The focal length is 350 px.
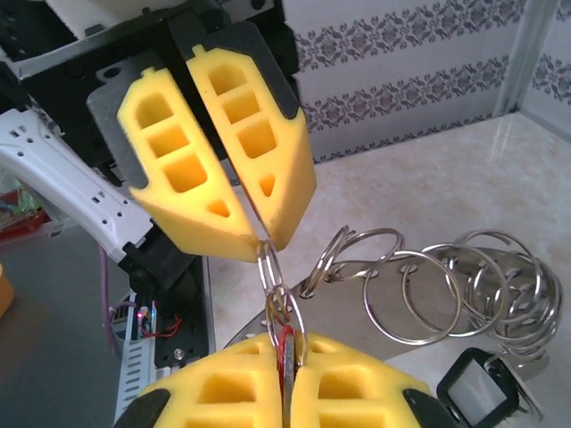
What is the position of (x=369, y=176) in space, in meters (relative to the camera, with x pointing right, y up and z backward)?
(0.162, 0.079, -0.676)

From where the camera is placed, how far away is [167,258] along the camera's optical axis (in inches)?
16.89

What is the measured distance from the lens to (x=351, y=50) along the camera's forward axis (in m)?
0.659

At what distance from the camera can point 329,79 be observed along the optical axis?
0.687 meters

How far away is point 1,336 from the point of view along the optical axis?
1.739 feet

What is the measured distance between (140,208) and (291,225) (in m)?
0.368

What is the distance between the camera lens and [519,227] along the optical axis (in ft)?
1.758

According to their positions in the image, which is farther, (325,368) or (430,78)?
(430,78)

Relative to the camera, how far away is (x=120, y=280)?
0.580 meters

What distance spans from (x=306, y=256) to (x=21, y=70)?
18.66 inches

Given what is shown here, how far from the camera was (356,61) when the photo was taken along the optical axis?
2.216ft

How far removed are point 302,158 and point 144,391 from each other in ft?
0.234

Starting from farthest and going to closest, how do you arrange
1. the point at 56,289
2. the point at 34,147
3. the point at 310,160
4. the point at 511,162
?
the point at 511,162 → the point at 56,289 → the point at 34,147 → the point at 310,160

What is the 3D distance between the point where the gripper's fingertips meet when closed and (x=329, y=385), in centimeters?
2.4

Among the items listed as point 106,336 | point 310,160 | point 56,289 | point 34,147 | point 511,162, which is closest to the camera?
point 310,160

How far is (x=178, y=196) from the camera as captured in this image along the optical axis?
9.7cm

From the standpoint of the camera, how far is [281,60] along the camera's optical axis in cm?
14.9

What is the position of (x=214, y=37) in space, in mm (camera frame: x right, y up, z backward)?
(-23, 58, -112)

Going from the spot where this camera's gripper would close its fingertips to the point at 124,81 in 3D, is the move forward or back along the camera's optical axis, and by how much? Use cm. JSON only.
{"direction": "forward", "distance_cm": 1.8}

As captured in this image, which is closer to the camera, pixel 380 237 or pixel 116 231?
pixel 116 231

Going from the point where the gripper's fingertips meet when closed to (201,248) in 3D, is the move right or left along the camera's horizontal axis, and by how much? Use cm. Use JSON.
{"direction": "left", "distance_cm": 2.7}

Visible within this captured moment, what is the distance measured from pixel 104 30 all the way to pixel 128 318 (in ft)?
1.616

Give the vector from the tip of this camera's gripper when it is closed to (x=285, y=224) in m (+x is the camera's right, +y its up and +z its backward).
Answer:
(-0.001, 0.033, -0.007)

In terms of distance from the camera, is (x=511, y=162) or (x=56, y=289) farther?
(x=511, y=162)

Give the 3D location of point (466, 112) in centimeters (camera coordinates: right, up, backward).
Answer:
(42.2, 24.6, -81.5)

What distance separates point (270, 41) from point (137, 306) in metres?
0.492

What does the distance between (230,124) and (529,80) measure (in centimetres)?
89.3
